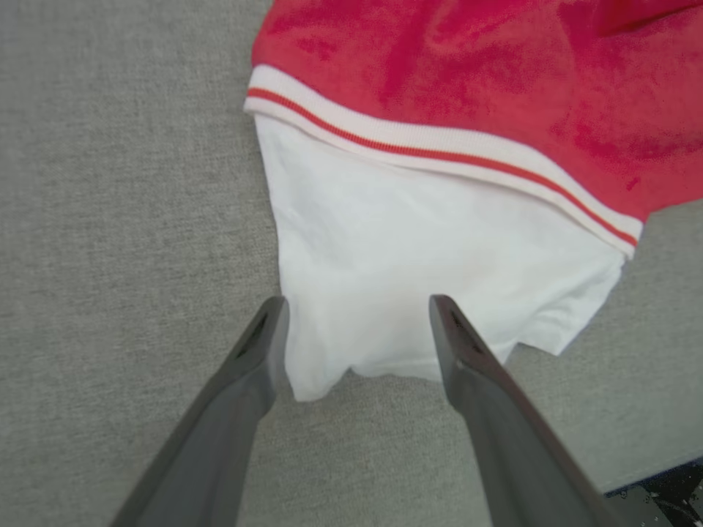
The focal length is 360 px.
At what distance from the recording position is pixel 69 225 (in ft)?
0.434

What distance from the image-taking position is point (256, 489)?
5.25 inches

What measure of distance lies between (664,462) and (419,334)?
0.502 ft

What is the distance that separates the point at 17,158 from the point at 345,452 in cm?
16.5

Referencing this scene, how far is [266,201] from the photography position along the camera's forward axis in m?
0.144

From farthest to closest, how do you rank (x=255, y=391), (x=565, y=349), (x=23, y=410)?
(x=565, y=349), (x=23, y=410), (x=255, y=391)

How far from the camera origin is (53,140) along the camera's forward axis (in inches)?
5.32

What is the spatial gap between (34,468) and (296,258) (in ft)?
0.390

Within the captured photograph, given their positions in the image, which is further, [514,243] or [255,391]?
[514,243]

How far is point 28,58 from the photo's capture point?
0.139 meters

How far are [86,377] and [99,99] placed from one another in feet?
0.340

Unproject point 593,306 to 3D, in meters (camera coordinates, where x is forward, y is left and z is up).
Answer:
(0.150, -0.107, -0.019)

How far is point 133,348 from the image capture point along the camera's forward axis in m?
0.131

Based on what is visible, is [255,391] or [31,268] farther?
[31,268]

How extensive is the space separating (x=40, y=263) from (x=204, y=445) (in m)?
0.112

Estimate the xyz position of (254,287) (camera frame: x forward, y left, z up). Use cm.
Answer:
(14.0, 3.7, -0.9)

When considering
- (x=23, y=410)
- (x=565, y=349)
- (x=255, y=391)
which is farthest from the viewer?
(x=565, y=349)

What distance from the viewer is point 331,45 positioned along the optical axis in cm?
13.4

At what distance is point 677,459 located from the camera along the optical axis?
6.45 inches

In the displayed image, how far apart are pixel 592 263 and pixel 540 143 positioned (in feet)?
0.176

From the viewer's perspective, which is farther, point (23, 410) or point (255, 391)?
point (23, 410)

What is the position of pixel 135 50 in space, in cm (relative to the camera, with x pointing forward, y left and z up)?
(14.5, 8.5, 8.3)

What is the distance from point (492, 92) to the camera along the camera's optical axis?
13.9cm
